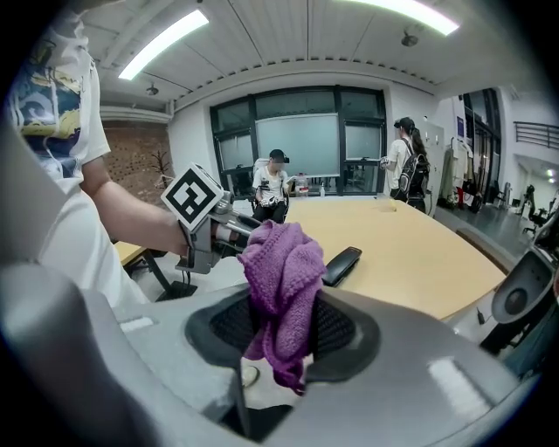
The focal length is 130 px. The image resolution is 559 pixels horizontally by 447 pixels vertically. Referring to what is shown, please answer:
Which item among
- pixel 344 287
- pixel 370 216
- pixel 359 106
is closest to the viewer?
pixel 344 287

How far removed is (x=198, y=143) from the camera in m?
2.210

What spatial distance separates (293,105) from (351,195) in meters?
2.134

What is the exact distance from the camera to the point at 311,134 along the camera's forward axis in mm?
2202

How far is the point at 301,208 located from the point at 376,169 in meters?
2.510

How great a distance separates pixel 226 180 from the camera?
2.860 meters

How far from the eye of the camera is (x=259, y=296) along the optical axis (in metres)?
0.081

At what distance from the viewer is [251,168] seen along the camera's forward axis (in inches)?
101.24

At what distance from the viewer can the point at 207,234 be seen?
16.4 centimetres

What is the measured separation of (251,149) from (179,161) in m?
1.712

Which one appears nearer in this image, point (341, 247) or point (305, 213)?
point (341, 247)

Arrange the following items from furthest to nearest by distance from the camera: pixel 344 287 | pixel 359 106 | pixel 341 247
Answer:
pixel 359 106
pixel 341 247
pixel 344 287

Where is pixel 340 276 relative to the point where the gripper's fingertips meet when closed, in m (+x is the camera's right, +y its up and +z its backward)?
(0.156, -0.089, -0.203)

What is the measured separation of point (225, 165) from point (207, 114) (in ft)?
3.830

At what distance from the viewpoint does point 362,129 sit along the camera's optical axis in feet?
6.516

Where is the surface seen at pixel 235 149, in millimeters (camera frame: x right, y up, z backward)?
(-979, 1504, -2500)

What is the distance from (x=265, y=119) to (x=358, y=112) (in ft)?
5.946

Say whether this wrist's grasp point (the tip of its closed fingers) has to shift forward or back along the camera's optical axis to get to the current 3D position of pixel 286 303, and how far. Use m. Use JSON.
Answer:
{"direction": "back", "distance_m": 0.027}

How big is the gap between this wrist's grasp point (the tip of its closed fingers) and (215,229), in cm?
11.4

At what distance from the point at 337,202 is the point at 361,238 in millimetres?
548

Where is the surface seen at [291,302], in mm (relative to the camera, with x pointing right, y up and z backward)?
(6, -54, -80)

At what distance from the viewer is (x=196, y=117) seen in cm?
199.1

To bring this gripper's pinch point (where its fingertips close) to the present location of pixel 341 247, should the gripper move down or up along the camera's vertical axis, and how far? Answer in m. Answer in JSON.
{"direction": "down", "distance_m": 0.050}

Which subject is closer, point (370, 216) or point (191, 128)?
point (370, 216)

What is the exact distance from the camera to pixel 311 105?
2.014 metres

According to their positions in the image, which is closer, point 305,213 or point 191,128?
point 305,213

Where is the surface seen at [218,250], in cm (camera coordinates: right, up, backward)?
(-10.0, -4.6, -19.5)
